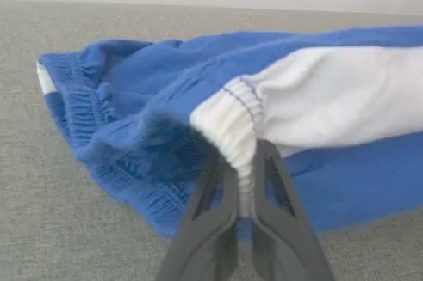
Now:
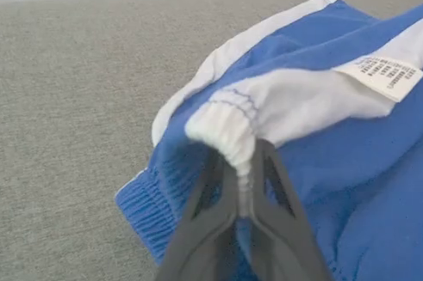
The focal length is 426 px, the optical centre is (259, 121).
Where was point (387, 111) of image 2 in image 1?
moved
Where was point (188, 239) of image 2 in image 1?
on the gripper
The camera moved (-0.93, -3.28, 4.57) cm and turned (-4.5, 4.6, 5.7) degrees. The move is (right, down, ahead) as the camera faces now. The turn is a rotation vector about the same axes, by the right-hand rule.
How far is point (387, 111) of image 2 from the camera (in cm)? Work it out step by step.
Match in image 1: it moved, so can't triangulate
Depth by eye ≈ 15.4 cm
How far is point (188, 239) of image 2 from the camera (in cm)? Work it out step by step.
Match in image 1: it moves with the camera, so can't triangulate
Depth by eye ≈ 7.4 cm
